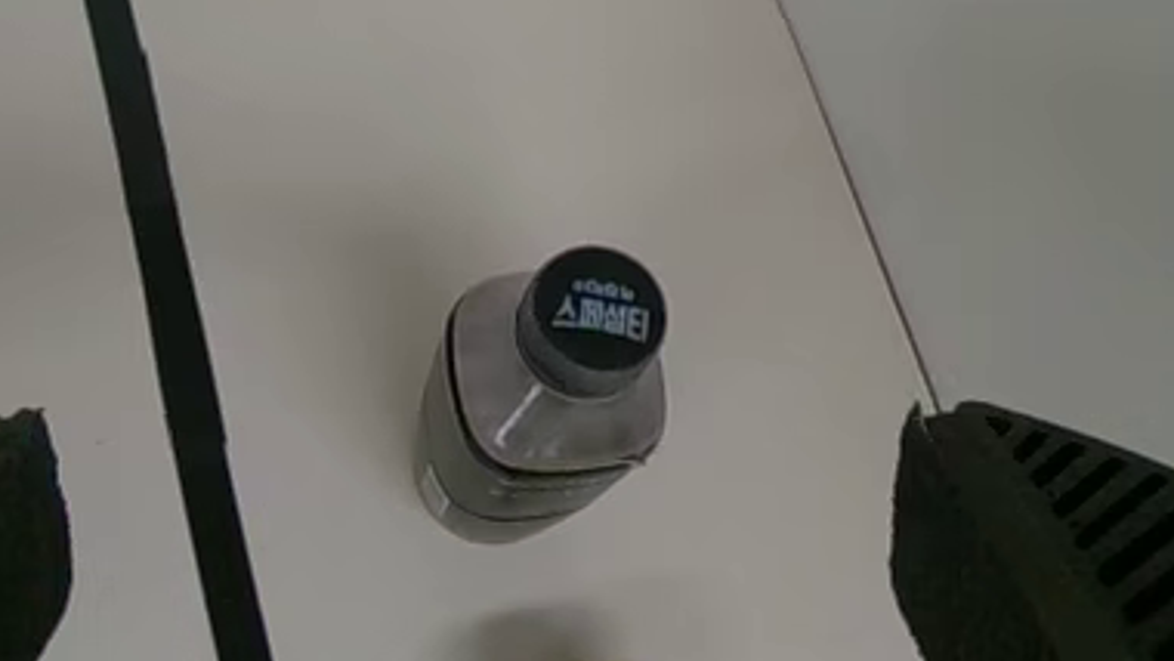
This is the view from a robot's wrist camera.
Does the black cap at [588, 316] measure narrower than 20 mm? Yes or no?
No.
In the camera's frame, what displacement brings the black cap at [588, 316] to where the bottle at [542, 403] is? Give left/right, up/down and forward/back. Answer in mm.
13 mm left, 24 mm down, 17 mm forward.
